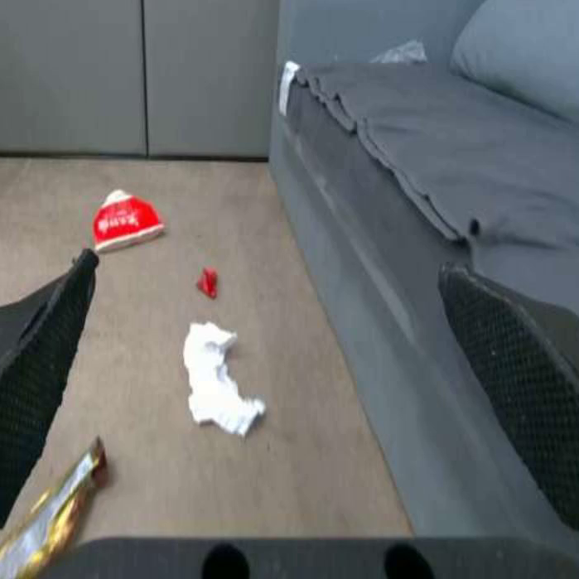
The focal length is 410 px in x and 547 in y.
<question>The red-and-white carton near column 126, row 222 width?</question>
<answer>14.3 centimeters.</answer>
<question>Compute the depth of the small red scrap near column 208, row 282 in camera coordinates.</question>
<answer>83.1 centimeters.</answer>
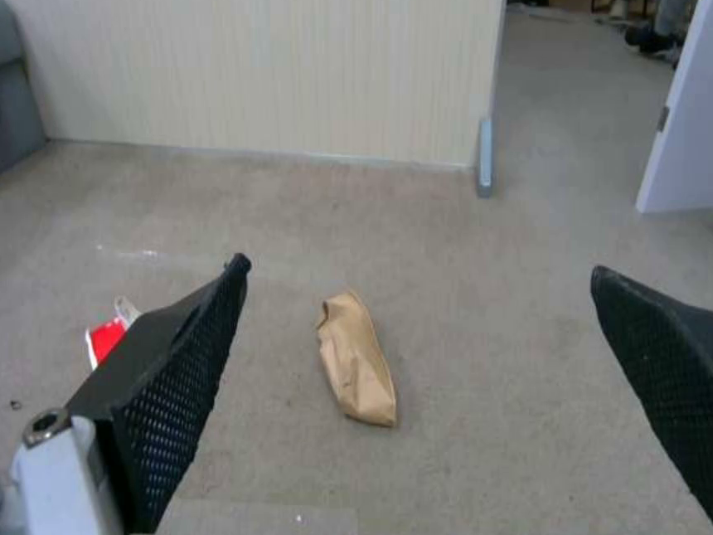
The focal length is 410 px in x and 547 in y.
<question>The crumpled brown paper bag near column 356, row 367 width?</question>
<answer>8.4 centimeters.</answer>
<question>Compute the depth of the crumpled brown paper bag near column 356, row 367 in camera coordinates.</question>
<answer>55.9 centimeters.</answer>
